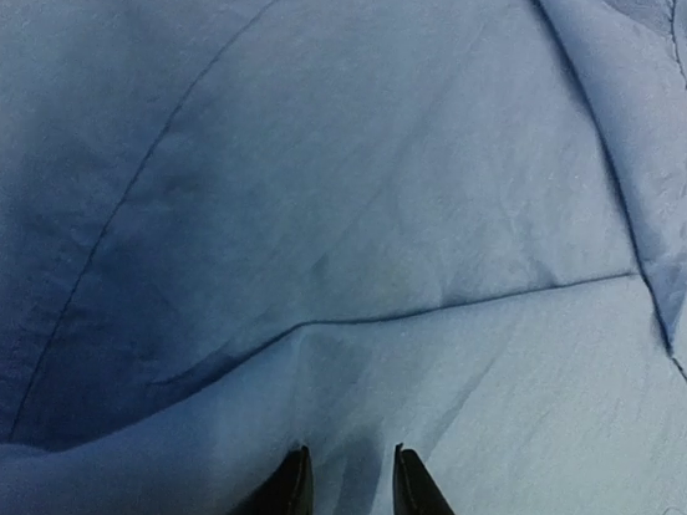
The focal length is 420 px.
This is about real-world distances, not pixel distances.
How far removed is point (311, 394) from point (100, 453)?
0.172ft

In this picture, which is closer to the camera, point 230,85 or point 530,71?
point 230,85

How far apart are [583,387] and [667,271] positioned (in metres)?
0.077

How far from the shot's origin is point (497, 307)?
0.411 feet

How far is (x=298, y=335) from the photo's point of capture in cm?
10.3

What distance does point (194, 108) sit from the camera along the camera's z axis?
92 millimetres

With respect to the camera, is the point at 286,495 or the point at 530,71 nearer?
the point at 286,495

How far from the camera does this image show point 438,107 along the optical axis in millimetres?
114

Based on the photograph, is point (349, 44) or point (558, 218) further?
point (558, 218)

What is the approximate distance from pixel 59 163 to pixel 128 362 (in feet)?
0.166

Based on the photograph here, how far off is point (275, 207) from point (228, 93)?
3.1cm

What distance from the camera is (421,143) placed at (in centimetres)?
11.3

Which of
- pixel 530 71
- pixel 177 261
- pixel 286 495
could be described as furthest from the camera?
pixel 530 71

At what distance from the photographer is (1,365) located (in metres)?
0.079

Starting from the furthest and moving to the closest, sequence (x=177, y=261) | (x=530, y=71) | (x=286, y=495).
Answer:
(x=530, y=71) → (x=177, y=261) → (x=286, y=495)

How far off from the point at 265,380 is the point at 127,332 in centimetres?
3.5

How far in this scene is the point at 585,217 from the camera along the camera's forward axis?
13.8cm

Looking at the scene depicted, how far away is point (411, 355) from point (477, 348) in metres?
0.025

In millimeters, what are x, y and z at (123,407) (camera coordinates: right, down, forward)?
(-54, 37, 90)

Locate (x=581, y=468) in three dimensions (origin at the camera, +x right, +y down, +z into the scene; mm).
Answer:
(107, 95, 152)

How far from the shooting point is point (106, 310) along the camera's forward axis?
88 mm

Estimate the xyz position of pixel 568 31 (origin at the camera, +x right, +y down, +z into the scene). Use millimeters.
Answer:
(88, -88, 132)

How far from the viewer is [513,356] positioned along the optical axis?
129mm
